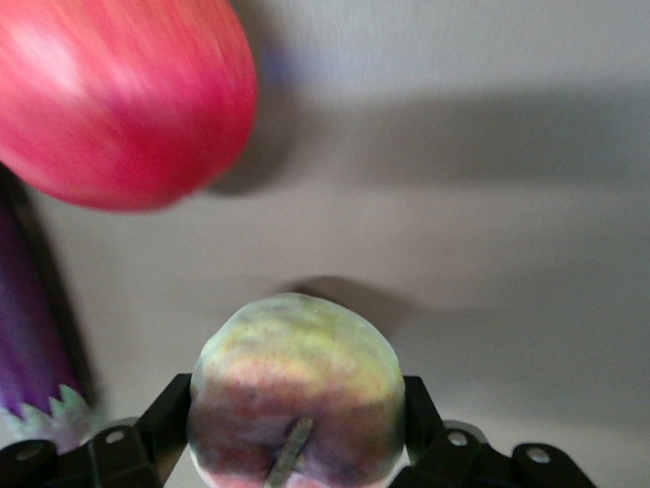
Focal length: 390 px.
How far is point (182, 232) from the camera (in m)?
0.18
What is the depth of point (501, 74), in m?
0.13
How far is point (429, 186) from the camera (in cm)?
14.8
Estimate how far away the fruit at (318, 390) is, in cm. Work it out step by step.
True size ≈ 7.3 cm
Endpoints: (191, 390), (403, 390)
Size in pixels = 403 - 191 = 212 px
Depth = focal length × true size / size in pixels = 390 × 7.3 / 212 = 13.4 cm
